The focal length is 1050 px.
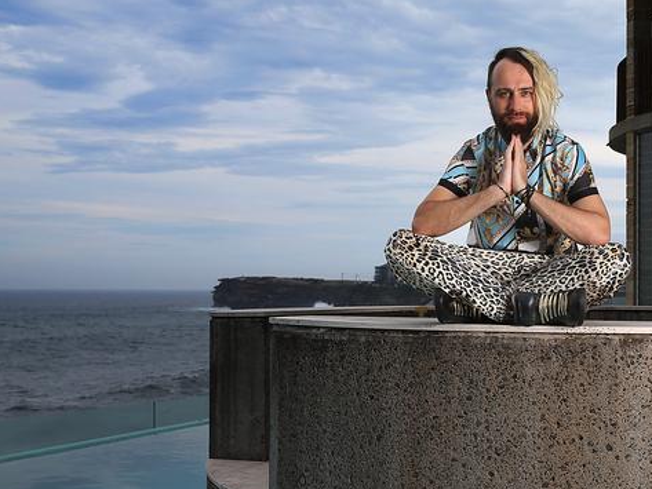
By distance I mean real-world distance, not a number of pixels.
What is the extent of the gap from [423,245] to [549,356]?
2.80 feet

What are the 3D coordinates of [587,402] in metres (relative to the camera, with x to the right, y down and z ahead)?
(1.15, 0.69, 4.58)

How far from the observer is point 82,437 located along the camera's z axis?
13.5m

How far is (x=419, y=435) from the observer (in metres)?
4.87

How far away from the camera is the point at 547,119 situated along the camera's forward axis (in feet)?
17.3

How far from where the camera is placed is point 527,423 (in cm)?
466

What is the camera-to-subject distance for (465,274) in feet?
16.5

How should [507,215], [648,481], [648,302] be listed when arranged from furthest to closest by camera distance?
1. [648,302]
2. [507,215]
3. [648,481]

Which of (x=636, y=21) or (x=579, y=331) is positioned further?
(x=636, y=21)

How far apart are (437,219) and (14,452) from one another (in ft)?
29.8

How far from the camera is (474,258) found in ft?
17.1

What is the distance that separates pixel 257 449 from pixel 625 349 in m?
5.11

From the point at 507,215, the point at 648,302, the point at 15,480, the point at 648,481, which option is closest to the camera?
the point at 648,481

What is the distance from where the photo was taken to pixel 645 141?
1628 cm

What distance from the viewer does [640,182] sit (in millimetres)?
16358

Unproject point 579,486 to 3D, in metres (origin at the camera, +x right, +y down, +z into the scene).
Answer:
(1.11, 1.06, 4.58)

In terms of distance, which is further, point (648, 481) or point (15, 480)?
point (15, 480)

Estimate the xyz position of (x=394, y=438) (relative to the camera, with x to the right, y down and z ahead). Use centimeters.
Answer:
(32, 92, 494)

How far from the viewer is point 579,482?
4.58m

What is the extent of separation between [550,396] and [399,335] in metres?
0.77

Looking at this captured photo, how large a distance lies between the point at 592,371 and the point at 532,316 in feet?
1.22

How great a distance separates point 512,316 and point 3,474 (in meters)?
8.86

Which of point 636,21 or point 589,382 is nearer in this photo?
point 589,382
